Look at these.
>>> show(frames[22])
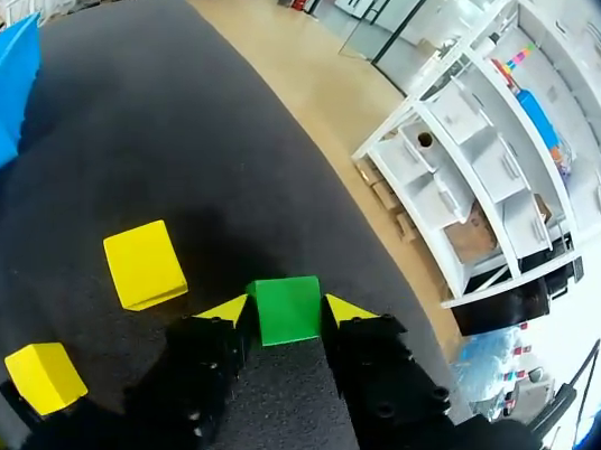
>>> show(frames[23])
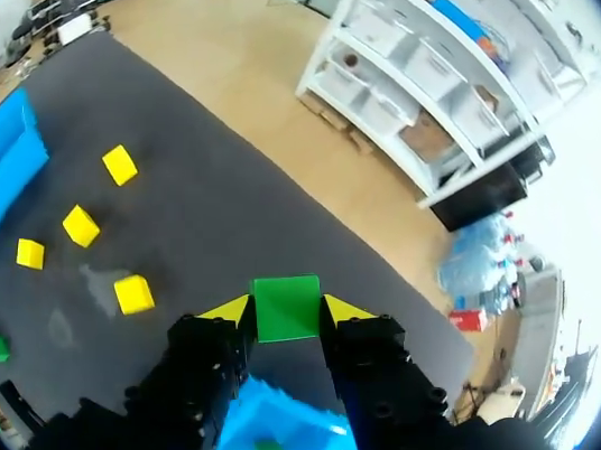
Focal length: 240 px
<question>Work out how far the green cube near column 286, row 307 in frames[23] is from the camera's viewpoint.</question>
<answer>113 millimeters or so.</answer>
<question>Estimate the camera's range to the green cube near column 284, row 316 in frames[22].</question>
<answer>Maybe 97 millimeters.</answer>
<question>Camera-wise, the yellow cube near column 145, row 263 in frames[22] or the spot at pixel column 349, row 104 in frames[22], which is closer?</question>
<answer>The yellow cube near column 145, row 263 in frames[22] is closer.</answer>
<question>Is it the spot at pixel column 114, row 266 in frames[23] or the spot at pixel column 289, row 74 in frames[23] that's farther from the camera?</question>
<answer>The more distant is the spot at pixel column 289, row 74 in frames[23].</answer>
